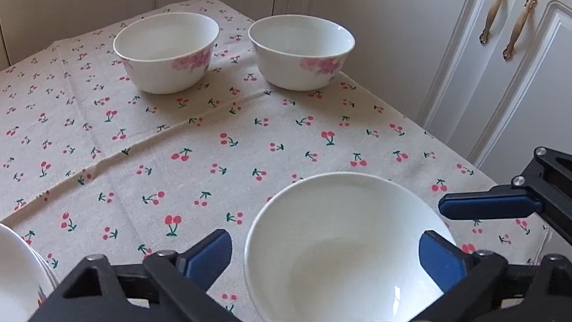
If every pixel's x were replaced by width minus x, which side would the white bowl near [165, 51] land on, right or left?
Right
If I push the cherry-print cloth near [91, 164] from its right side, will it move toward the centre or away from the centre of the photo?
Away from the centre
